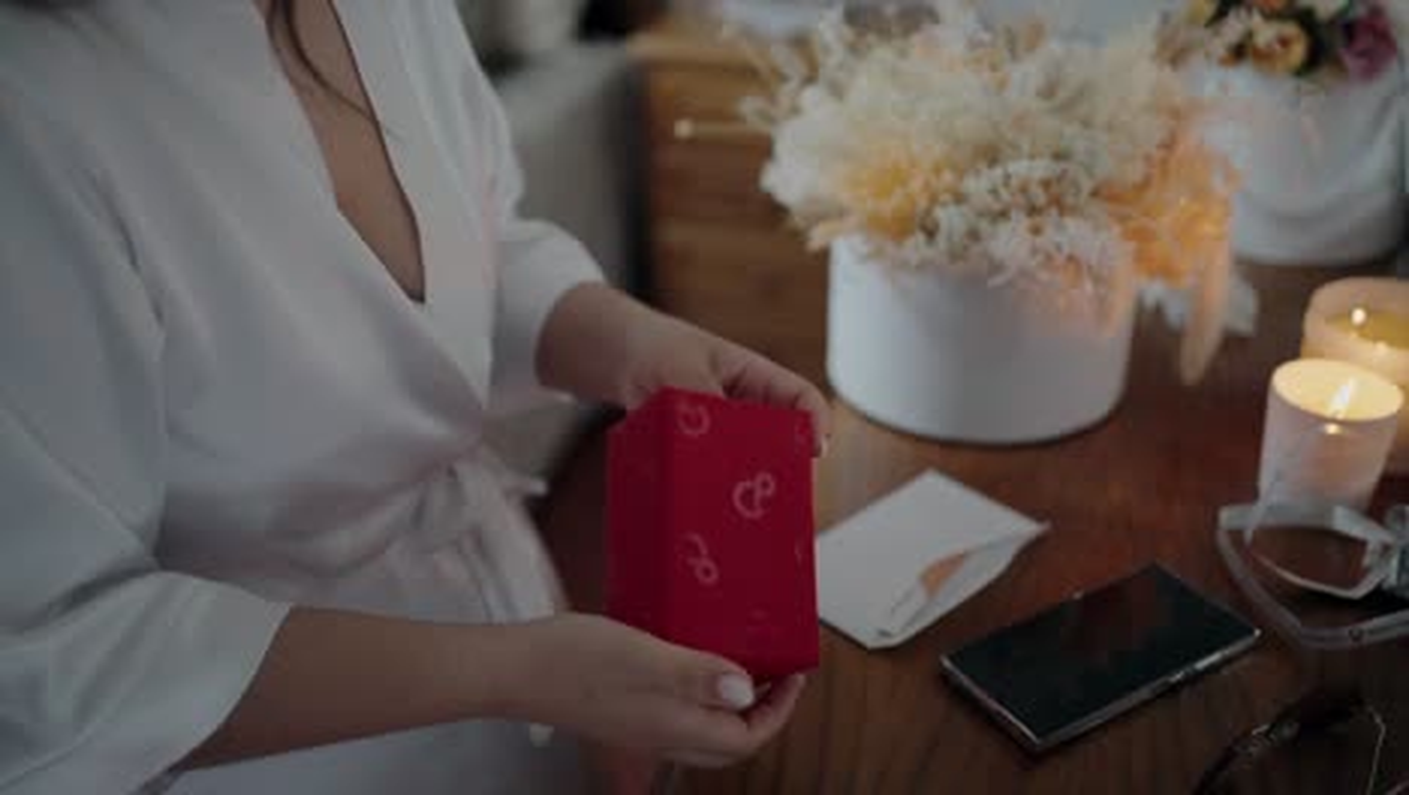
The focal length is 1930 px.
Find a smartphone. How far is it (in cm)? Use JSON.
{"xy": [1097, 654], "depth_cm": 87.2}
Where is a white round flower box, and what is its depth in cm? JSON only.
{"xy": [967, 353], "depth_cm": 100.8}
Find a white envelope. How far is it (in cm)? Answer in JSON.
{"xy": [913, 558], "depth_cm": 95.3}
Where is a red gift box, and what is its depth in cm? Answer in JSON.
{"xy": [715, 528], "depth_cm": 83.4}
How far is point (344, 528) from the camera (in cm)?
92.0
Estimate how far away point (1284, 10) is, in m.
1.123
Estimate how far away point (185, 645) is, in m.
0.777
